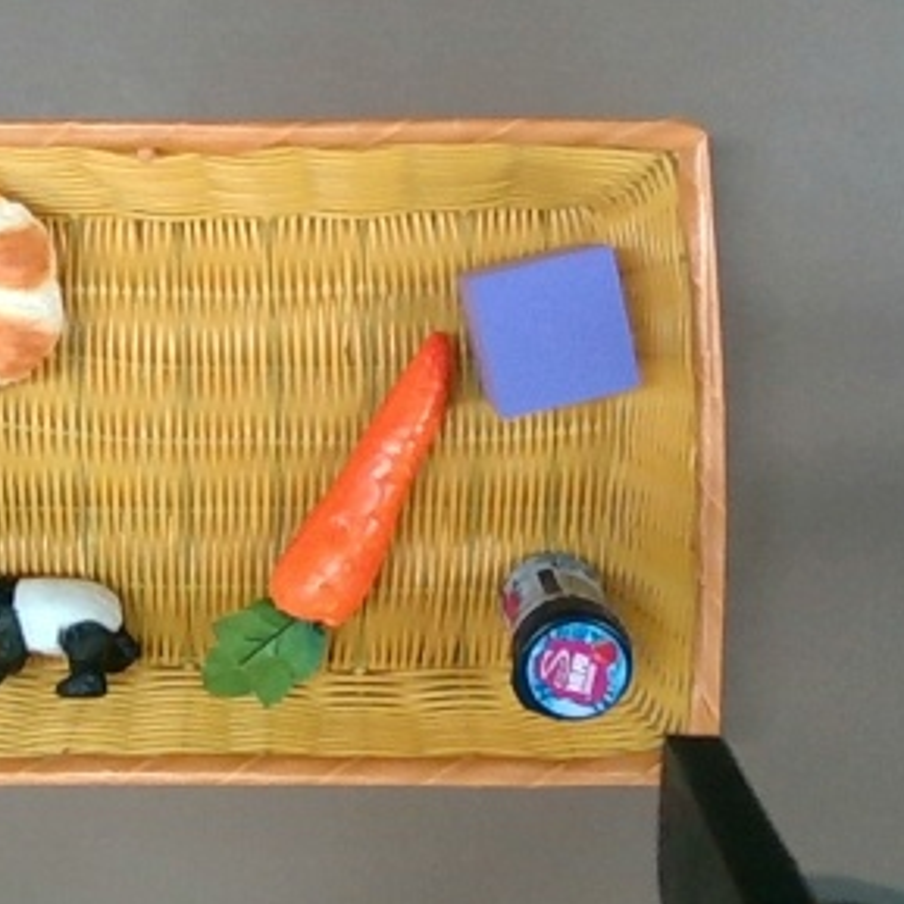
**Is the purple block's width under 4 centimetres? Write 1 for yes and 0 for no.**
0

**How distant is the basket at [261, 273] from the toy carrot at [267, 649]? Reply in plain English.**
Approximately 17 centimetres.

